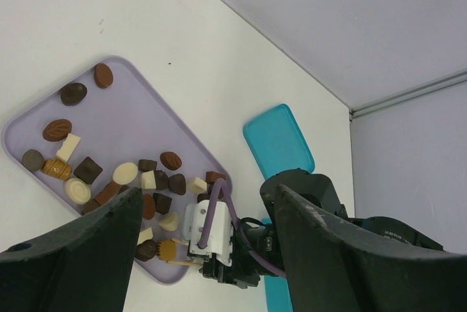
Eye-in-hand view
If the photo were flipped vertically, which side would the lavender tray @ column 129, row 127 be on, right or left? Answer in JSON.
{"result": "left"}
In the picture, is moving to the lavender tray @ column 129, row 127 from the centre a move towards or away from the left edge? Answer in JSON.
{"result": "towards"}
